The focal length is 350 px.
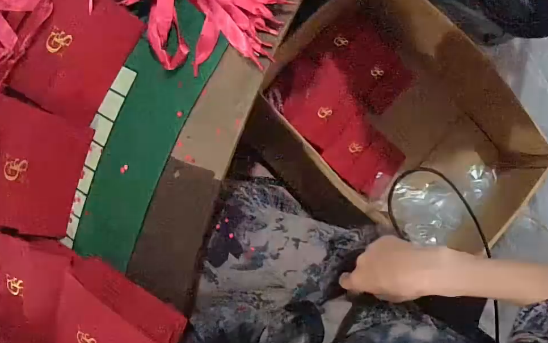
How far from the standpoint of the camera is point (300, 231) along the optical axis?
19.21 inches

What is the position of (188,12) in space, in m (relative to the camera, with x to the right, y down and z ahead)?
(-0.103, -0.174, 0.356)

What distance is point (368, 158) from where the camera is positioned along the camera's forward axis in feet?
2.67

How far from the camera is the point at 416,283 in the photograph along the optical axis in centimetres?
30.9

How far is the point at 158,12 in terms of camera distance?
0.35 meters

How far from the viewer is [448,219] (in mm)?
752

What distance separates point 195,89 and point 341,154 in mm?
495

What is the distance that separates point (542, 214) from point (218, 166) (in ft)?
3.12

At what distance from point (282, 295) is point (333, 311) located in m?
0.08

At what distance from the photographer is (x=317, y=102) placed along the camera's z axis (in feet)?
2.55

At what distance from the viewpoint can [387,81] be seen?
2.578ft

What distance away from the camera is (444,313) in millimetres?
496

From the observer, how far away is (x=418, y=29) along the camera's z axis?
29.37 inches

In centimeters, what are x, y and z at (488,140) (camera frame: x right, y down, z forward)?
(55.0, -8.7, 78.4)

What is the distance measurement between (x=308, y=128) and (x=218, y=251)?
0.42 m

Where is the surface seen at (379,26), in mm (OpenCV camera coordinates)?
(235, -348, 756)

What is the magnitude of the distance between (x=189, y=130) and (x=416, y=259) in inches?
10.65
